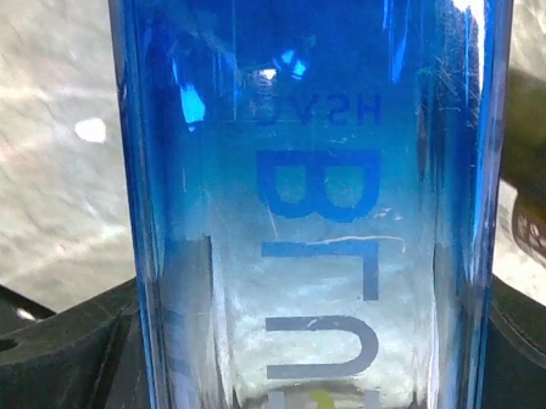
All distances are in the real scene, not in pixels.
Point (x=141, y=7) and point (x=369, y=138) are 3.7 centimeters apart.
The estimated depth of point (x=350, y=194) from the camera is 7.9 centimeters.
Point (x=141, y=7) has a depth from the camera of 7.5 centimeters.
